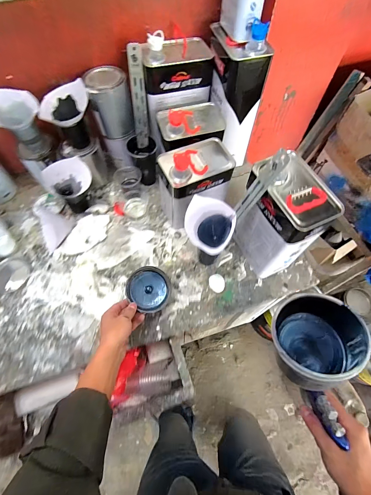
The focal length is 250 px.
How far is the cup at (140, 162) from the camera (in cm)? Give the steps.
Endpoints: (150, 136), (149, 185)
Real size ≈ 14.7 cm
Apparent size = √((150 − 149)² + (185 − 136)²) = 49 px
Distance = focal length × real size / apparent size = 250 × 14.7 / 49 = 75.0 cm
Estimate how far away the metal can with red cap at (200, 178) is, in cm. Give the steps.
Endpoints: (183, 146), (183, 228)
Real size ≈ 21.4 cm
Apparent size = 228 − 146 = 82 px
Distance = focal length × real size / apparent size = 250 × 21.4 / 82 = 65.2 cm
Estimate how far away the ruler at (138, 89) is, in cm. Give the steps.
Endpoints: (133, 42), (143, 148)
Real size ≈ 27.3 cm
Apparent size = √((143 − 133)² + (148 − 42)²) = 106 px
Distance = focal length × real size / apparent size = 250 × 27.3 / 106 = 64.4 cm
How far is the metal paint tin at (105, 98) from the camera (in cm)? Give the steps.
Endpoints: (100, 66), (123, 138)
Real size ≈ 20.2 cm
Apparent size = √((123 − 100)² + (138 − 66)²) = 76 px
Distance = focal length × real size / apparent size = 250 × 20.2 / 76 = 66.4 cm
